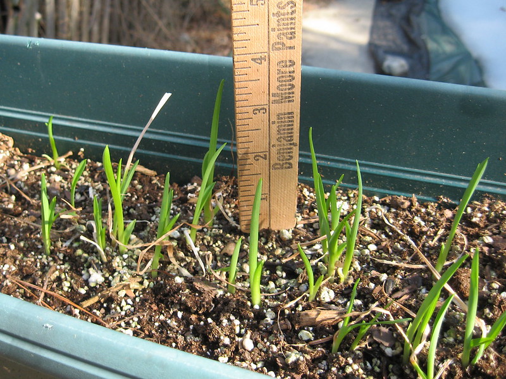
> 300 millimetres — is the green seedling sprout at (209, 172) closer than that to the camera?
No
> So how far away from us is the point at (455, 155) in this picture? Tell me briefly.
About 432 millimetres.
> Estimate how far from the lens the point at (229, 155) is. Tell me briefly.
It's about 470 millimetres away.
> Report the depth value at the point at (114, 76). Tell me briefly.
It's about 461 millimetres away.
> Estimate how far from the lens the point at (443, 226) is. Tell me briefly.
The point at (443, 226) sits about 432 millimetres away.
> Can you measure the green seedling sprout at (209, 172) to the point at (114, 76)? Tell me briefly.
Just about 112 millimetres.
